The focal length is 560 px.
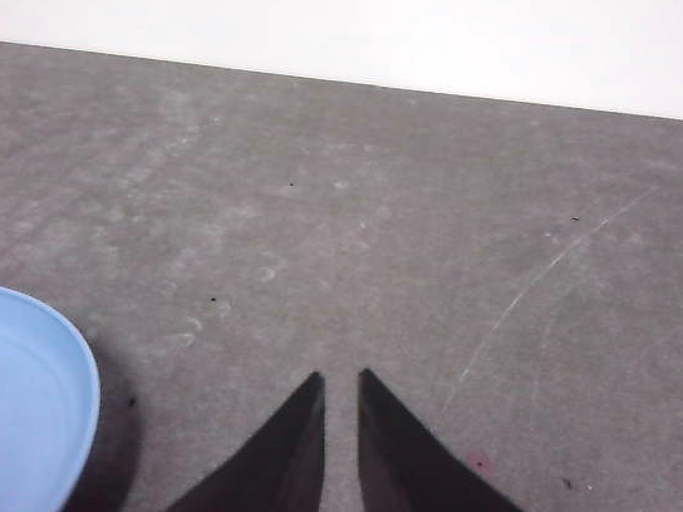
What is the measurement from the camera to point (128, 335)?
11.64 inches

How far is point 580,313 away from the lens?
34.5 centimetres

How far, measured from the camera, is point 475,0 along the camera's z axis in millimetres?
618

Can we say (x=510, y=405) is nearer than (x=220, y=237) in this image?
Yes

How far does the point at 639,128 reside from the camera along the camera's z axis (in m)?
0.639

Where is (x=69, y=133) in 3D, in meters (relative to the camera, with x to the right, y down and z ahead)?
(-0.239, -0.108, 0.498)

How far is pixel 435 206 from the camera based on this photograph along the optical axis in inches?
17.47

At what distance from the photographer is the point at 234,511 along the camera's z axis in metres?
0.072

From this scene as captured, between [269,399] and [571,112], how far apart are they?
21.83 inches

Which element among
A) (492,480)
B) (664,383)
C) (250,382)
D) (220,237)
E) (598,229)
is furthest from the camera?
(598,229)

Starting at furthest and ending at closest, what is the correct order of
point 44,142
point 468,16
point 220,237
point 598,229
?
point 468,16 > point 44,142 > point 598,229 > point 220,237

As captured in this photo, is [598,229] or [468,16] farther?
[468,16]

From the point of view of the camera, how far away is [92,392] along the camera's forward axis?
0.230 m

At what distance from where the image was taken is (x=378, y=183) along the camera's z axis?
0.470 meters

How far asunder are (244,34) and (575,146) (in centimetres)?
39.2

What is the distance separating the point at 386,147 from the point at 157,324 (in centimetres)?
30.5

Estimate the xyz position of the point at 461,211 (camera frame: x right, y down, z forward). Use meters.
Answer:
(0.093, -0.035, 0.441)

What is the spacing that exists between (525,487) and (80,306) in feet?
0.793

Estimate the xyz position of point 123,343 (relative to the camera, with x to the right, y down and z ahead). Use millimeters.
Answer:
(-112, 45, 291)

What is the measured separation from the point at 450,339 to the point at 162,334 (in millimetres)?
155

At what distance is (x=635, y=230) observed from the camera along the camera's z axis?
44.0 cm

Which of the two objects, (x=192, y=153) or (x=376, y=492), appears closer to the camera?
(x=376, y=492)

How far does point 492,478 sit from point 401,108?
466mm
